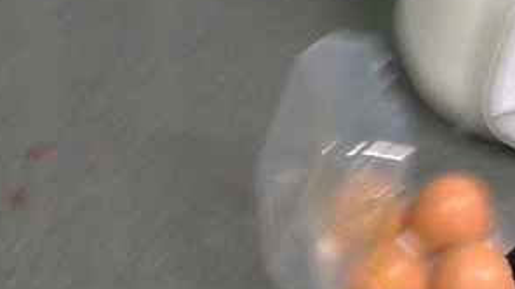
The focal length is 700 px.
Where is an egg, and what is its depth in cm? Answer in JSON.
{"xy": [453, 208], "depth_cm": 34.4}
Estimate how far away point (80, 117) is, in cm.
48.9
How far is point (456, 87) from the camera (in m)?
0.467
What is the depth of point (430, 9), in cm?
48.4
